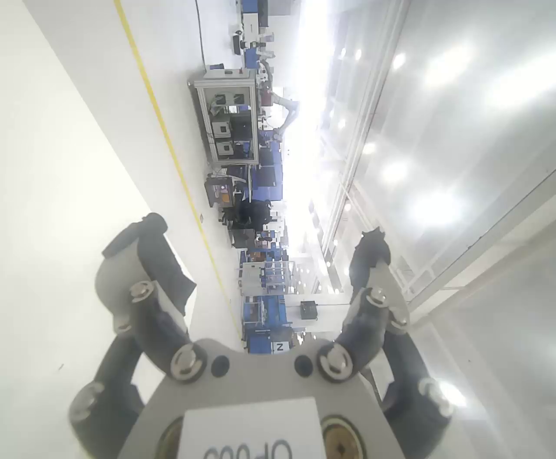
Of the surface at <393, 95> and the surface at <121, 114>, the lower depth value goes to the surface at <121, 114>.
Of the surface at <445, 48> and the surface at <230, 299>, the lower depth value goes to the surface at <445, 48>.
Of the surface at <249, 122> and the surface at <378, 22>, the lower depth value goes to the surface at <249, 122>.
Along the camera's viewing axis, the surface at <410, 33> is 3.76 m out.
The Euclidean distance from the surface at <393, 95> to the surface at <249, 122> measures 3.50 m.
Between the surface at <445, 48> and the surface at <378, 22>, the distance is 1.70 m.
